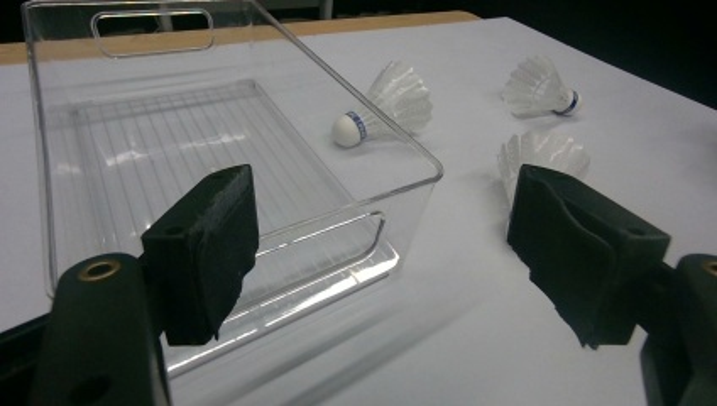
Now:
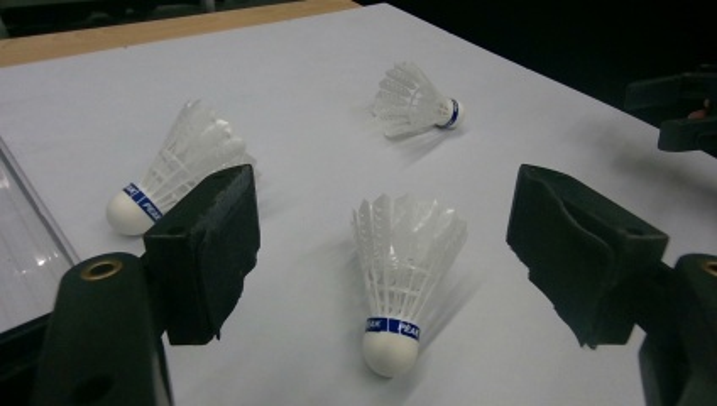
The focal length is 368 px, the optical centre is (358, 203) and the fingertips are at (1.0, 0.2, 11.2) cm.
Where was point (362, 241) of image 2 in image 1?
[510, 162]
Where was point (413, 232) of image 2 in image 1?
[551, 157]
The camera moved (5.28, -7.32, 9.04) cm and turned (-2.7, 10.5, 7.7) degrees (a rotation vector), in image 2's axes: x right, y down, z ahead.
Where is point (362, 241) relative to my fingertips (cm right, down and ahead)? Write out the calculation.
Match in image 1: (510, 162)
Lens distortion: small
With the camera's turn undone = (510, 162) rotated by (2.7, -10.5, -7.7) degrees = (429, 132)
Disparity in y = 132 - 241 = -109 px
Pixels from centre = 132 - 203 = -71 px
Depth = (focal length * move down - pixels from centre * move ahead) / disparity = (368 * (-7.32) - (-71) * 9.04) / (-109) = (-2693.76 - (-641.84)) / (-109) = -2051.92 / (-109) = 18.8 cm
Right of the camera = (x - centre x) * depth / focal length = (362 - 358) * 18.8 / 368 = 0.2 cm
Down from the camera = (y - centre y) * depth / focal length = (241 - 203) * 18.8 / 368 = 1.9 cm
Offset = (right, down, depth) - fingertips = (0.2, 1.9, 18.8) - (1.0, 0.2, 11.2) = (-0.8, 1.7, 7.6) cm
Would closing now pinch that exact spot? no
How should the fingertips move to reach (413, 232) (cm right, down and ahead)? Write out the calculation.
Match in image 1: (551, 157)
Lens distortion: small
With the camera's turn undone = (551, 157) rotated by (2.7, -10.5, -7.7) degrees = (465, 124)
Disparity in y = 124 - 232 = -108 px
Pixels from centre = 124 - 203 = -79 px
Depth = (focal length * move down - pixels from centre * move ahead) / disparity = (368 * (-7.32) - (-79) * 9.04) / (-108) = (-2693.76 - (-714.16)) / (-108) = -1979.6 / (-108) = 18.3 cm
Right of the camera = (x - centre x) * depth / focal length = (413 - 358) * 18.3 / 368 = 2.7 cm
Down from the camera = (y - centre y) * depth / focal length = (232 - 203) * 18.3 / 368 = 1.4 cm
Offset = (right, down, depth) - fingertips = (2.7, 1.4, 18.3) - (1.0, 0.2, 11.2) = (1.7, 1.2, 7.1) cm
Would closing now pinch that exact spot? no
